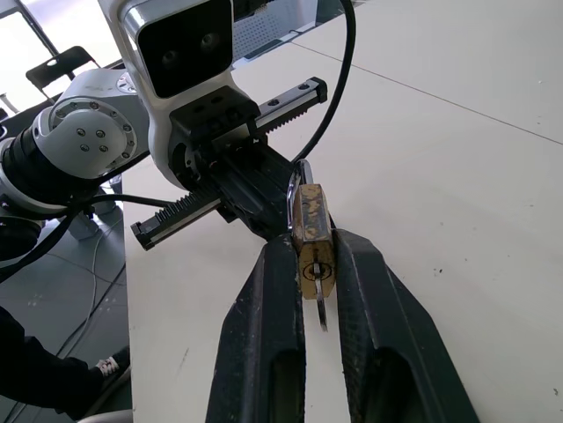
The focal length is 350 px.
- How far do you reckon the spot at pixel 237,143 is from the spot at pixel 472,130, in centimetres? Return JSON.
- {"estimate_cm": 24.6}
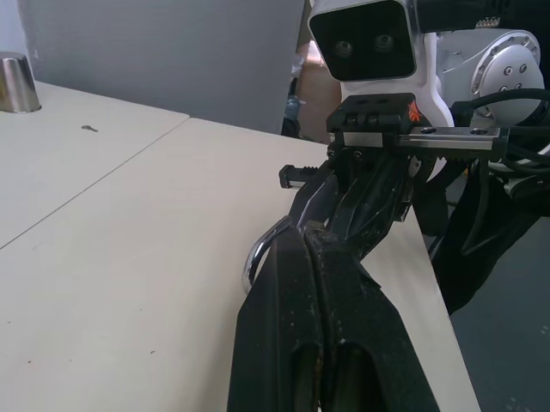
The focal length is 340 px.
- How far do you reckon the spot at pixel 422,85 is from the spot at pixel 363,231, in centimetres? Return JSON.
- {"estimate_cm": 7.8}
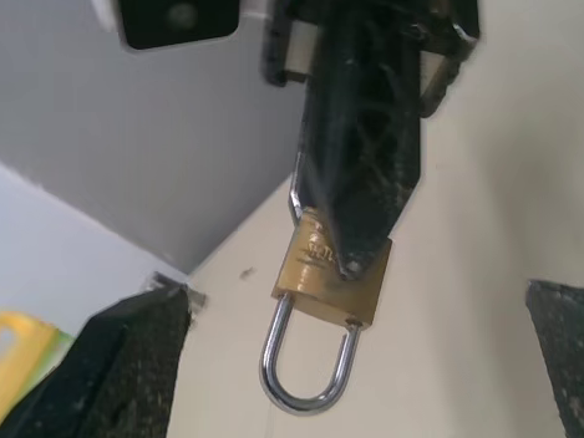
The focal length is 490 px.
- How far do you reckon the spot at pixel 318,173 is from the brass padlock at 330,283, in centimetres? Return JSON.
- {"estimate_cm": 2.4}
